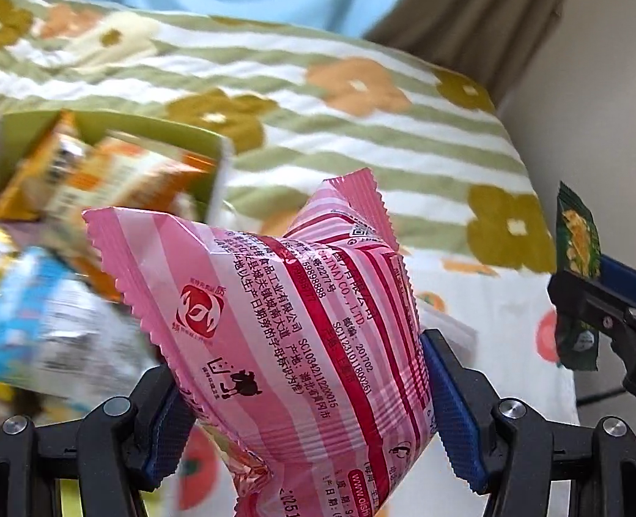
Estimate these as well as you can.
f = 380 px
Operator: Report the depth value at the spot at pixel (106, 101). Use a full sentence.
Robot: The spot at pixel (106, 101) has a depth from the camera of 70.5 cm.
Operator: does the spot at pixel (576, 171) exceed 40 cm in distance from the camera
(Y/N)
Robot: Y
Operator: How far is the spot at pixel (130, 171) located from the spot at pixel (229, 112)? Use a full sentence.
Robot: The actual distance between the spot at pixel (130, 171) and the spot at pixel (229, 112) is close to 59.4 cm.
